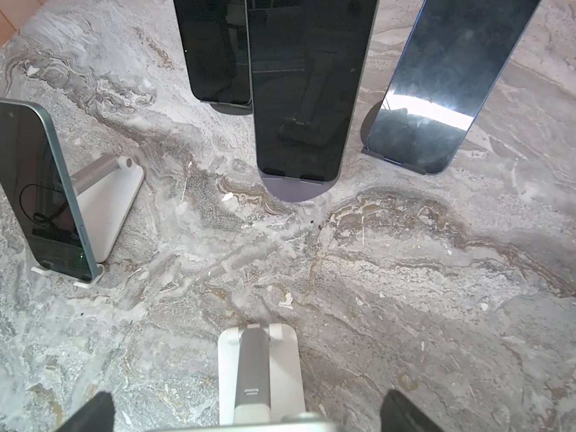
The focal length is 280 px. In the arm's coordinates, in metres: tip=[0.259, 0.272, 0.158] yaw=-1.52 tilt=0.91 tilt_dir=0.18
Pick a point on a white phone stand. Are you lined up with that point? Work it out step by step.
White phone stand: pixel (106, 182)
Spot straight below the gripper: (266, 396)
Error right in the picture ≈ -0.174 m
Error up in the picture ≈ 0.199 m
Picture right, in the arm's axes = (cos(yaw), sin(yaw)) = (cos(-1.52), sin(-1.52)) = (0.051, -0.999)
Picture up, in the arm's axes = (-sin(yaw), cos(yaw)) = (0.999, 0.051)
Move = error right × picture right + error up × picture up = -0.174 × (0.051, -0.999) + 0.199 × (0.999, 0.051) = (0.190, 0.184) m
Target = tip + move = (0.259, 0.272) + (0.190, 0.184) = (0.449, 0.456) m
Length of the move = √(0.190² + 0.184²) = 0.264 m
Lined up (within 0.02 m)? 0.264 ≥ 0.02, so no
